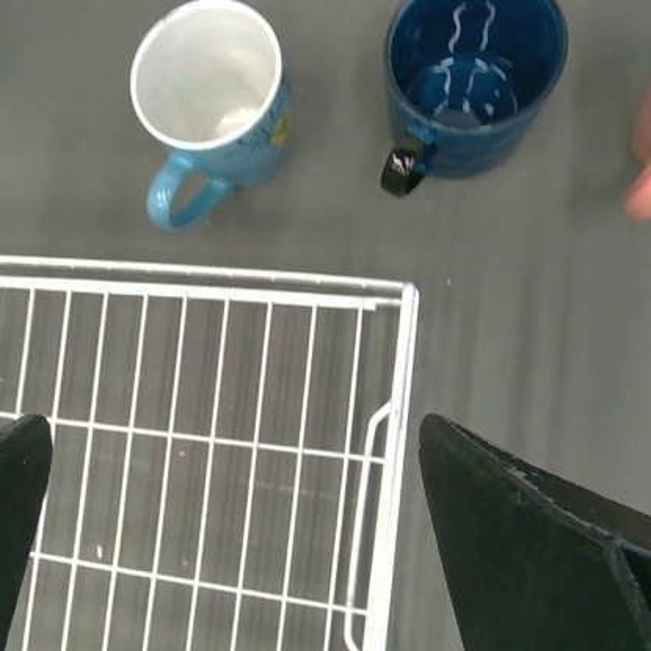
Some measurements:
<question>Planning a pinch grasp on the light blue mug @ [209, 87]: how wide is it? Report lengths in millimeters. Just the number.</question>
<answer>78</answer>
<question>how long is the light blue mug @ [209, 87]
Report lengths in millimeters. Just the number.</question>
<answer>113</answer>
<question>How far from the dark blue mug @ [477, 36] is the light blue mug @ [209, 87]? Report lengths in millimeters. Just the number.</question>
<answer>161</answer>
